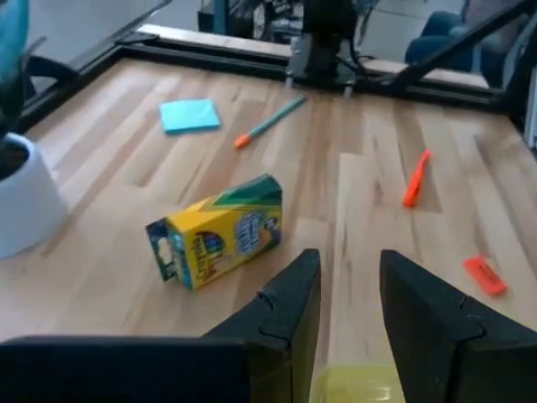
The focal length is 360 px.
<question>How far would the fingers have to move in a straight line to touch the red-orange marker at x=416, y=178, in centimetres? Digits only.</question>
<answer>40.1</answer>
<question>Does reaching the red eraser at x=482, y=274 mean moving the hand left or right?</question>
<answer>right</answer>
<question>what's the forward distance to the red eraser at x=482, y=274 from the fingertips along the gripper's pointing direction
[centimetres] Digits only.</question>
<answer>23.9</answer>
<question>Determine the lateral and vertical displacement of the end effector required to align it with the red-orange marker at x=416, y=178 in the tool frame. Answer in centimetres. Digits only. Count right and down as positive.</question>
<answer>(11.4, 7.8)</answer>
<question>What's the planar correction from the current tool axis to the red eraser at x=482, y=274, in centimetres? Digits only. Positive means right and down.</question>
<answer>(15.8, 14.5)</answer>
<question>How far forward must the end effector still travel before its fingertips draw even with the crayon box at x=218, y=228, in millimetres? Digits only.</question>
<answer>184</answer>
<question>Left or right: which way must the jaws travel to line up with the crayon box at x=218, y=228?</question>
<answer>left</answer>
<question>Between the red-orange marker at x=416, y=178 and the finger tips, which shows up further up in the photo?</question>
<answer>the red-orange marker at x=416, y=178</answer>
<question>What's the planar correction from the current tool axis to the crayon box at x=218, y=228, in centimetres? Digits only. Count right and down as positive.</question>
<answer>(-9.9, 6.8)</answer>
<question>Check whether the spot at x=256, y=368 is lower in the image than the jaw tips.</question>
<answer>yes</answer>
